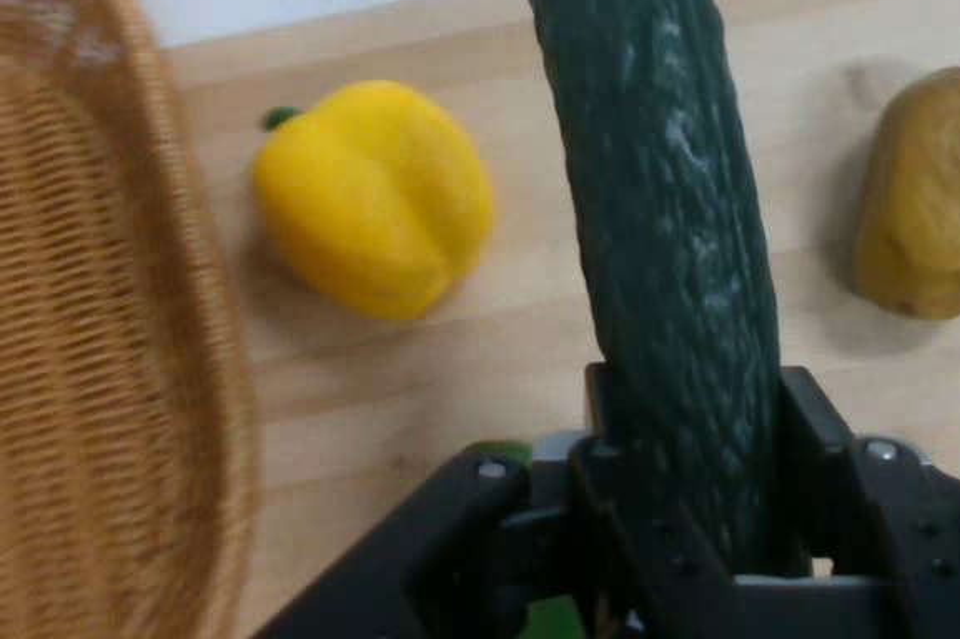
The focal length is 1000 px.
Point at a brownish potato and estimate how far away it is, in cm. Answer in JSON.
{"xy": [940, 193], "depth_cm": 33.0}
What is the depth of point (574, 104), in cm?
15.6
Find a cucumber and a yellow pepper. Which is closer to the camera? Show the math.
Cucumber: at (658, 173), depth ≈ 15.1 cm
Yellow pepper: at (375, 193), depth ≈ 32.5 cm
Depths: 15.1 < 32.5
Closer: cucumber
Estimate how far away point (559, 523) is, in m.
0.133
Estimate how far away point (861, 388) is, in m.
0.370
